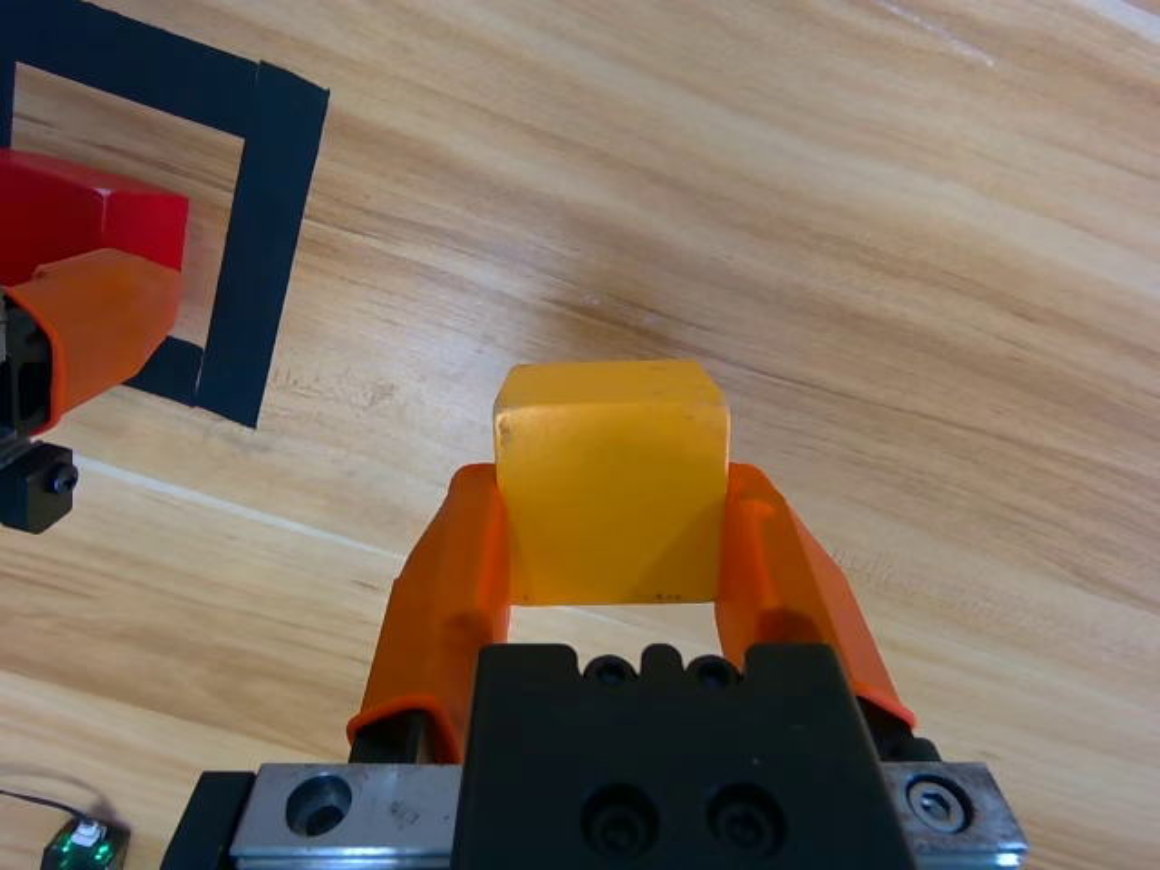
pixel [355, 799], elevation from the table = 15.3 centimetres.
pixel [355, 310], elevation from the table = 0.0 centimetres.
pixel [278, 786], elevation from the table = 15.1 centimetres.
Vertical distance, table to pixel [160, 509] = 0.0 centimetres.
